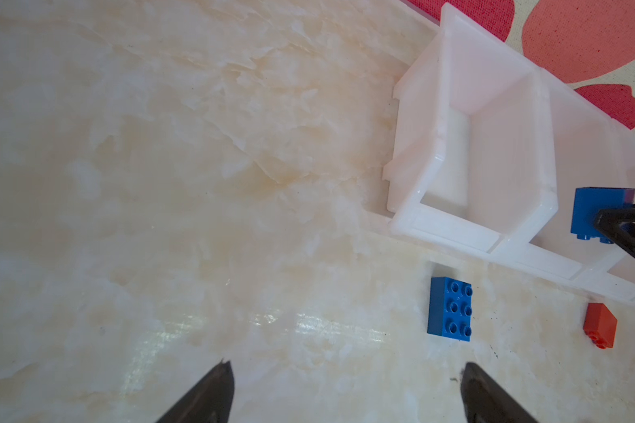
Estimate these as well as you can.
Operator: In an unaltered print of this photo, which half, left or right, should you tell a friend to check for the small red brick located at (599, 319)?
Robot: right
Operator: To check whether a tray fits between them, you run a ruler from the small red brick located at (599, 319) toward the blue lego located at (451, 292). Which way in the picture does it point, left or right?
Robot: left
